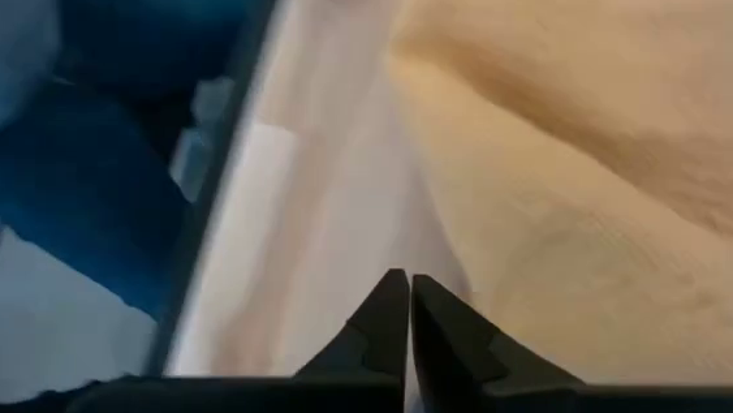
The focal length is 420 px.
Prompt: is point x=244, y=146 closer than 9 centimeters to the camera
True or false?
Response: false

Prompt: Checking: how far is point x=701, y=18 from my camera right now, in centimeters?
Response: 14.0 centimeters

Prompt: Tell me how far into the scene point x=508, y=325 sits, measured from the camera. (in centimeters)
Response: 14.3 centimeters

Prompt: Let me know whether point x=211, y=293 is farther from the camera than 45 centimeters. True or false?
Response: false

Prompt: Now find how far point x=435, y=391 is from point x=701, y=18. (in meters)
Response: 0.152 meters

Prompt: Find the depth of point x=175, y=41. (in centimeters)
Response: 62.0 centimeters

